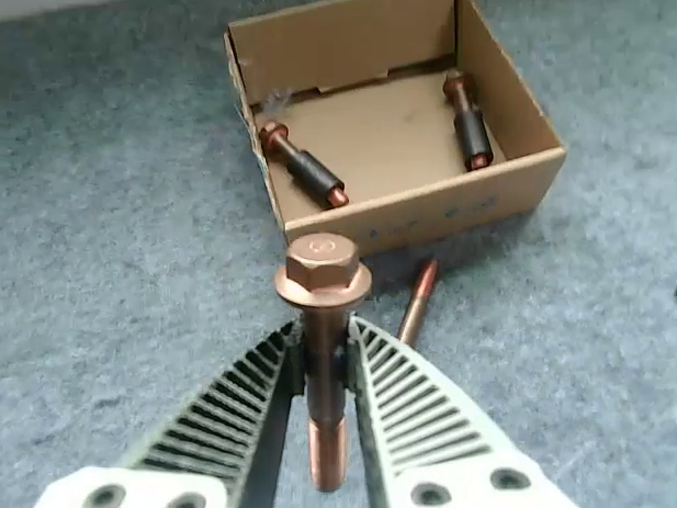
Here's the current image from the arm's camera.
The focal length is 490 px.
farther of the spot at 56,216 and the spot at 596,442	spot at 56,216
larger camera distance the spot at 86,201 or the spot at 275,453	spot at 86,201
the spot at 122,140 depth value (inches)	13.2
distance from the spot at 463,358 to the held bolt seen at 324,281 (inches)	6.8
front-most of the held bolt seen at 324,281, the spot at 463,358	held bolt seen at 324,281
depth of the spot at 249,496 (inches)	3.2
